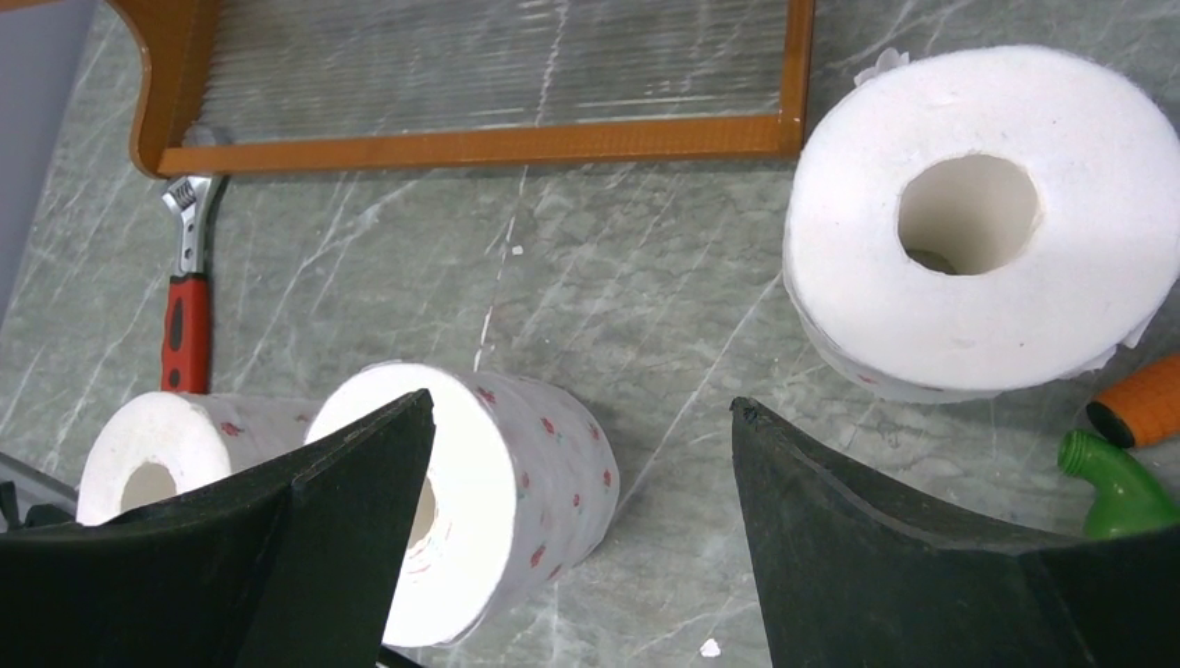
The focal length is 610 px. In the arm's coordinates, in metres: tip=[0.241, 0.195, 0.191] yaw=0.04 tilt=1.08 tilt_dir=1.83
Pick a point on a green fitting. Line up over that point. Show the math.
Green fitting: at (1133, 508)
Where the gripper would land: (722, 422)
Offset right in the picture ≈ 0.163 m
Offset up in the picture ≈ -0.035 m
Picture right, in the arm's axes = (cos(yaw), sin(yaw)) = (cos(0.04), sin(0.04)) = (0.999, 0.040)
Picture up, in the arm's axes = (-sin(yaw), cos(yaw)) = (-0.040, 0.999)
Move = offset right * picture right + offset up * picture up = 0.163 * (0.999, 0.040) + (-0.035) * (-0.040, 0.999) = (0.164, -0.028) m
New position = tip + move = (0.241, 0.195) + (0.164, -0.028) = (0.405, 0.167) m
Distance to move = sqrt(0.164^2 + (-0.028)^2) = 0.166 m
Lined up already (within 0.02 m)? 0.166 >= 0.02, so no
